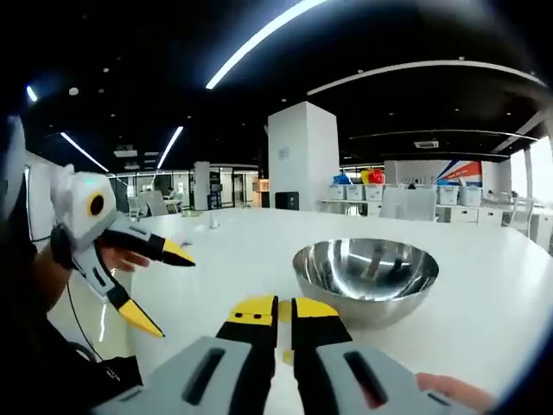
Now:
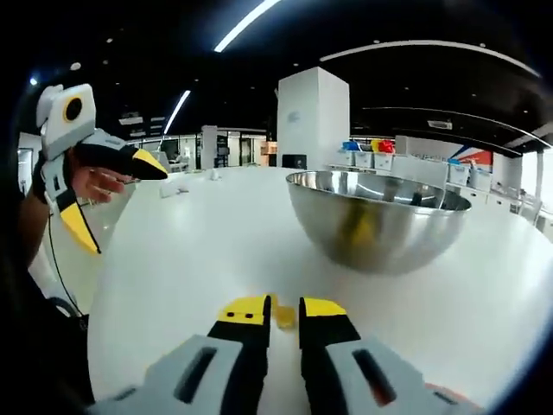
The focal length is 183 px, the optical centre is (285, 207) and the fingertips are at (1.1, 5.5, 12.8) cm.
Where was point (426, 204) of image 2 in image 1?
[404, 270]
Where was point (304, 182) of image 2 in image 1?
[306, 259]
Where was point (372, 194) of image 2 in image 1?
[362, 261]
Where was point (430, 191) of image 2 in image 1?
[409, 257]
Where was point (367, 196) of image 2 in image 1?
[357, 264]
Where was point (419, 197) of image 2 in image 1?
[399, 262]
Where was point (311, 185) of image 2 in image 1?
[311, 261]
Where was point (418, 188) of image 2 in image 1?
[399, 254]
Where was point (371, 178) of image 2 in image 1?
[360, 245]
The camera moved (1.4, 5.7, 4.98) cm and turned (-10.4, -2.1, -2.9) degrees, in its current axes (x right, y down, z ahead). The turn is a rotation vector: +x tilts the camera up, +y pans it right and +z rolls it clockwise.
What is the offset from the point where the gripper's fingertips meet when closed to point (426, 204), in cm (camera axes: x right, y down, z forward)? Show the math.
Same point in image 1: (404, 270)
Lens distortion: too large to triangulate
Estimated depth ≈ 16.5 cm
Right of the camera ≈ 16.4 cm
Down from the camera ≈ -0.4 cm
Offset = (right, down, depth) - fingertips = (16.4, -0.4, 16.5) - (1.1, 5.5, 12.8) = (15.3, -5.9, 3.7) cm
If I closed now, would that point be between the fingertips? no
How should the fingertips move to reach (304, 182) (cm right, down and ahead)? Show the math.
Same point in image 1: (306, 259)
Lens distortion: small
With the camera's turn undone = (306, 259) rotated by (10.4, 2.1, 2.9) degrees = (310, 226)
Disparity in y = 226 - 182 = 44 px
Pixels from centre = 226 - 207 = 19 px
Depth = (focal length × move down - pixels from centre × move ahead) / disparity = (183 × 5.7 - 19 × 4.98) / 44 = (1043.1 - 94.62) / 44 = 948.48 / 44 = 21.6 cm
Right of the camera = (x - centre x) × depth / focal length = (304 - 285) × 21.6 / 183 = 2.2 cm
Down from the camera = (y - centre y) × depth / focal length = (182 - 207) × 21.6 / 183 = -3.0 cm
Offset = (right, down, depth) - fingertips = (2.2, -3.0, 21.6) - (1.1, 5.5, 12.8) = (1.1, -8.5, 8.8) cm
If I closed now, would that point be between the fingertips? no
